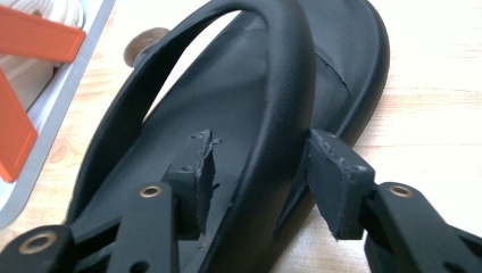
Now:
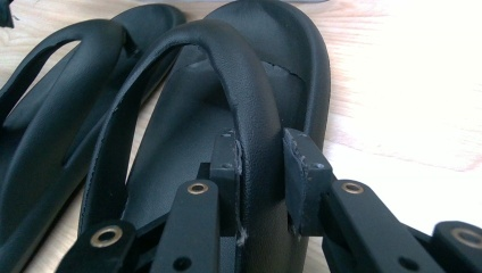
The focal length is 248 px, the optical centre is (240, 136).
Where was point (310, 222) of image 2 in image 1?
on the gripper
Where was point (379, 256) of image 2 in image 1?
on the gripper
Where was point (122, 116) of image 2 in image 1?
moved
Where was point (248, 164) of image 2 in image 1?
moved
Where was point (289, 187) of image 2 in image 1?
on the gripper
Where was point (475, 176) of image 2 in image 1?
out of view
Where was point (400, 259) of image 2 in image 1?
on the gripper
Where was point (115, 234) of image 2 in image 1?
on the gripper
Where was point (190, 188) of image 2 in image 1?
on the gripper
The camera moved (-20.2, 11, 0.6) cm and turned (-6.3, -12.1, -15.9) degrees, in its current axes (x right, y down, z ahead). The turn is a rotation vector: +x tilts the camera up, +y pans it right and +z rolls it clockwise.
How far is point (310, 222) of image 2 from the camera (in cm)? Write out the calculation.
In image 1: it moves with the camera, so can't triangulate
Estimated depth ~ 7.7 cm
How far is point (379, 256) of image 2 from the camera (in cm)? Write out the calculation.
In image 1: it moves with the camera, so can't triangulate
Estimated depth ~ 4.8 cm
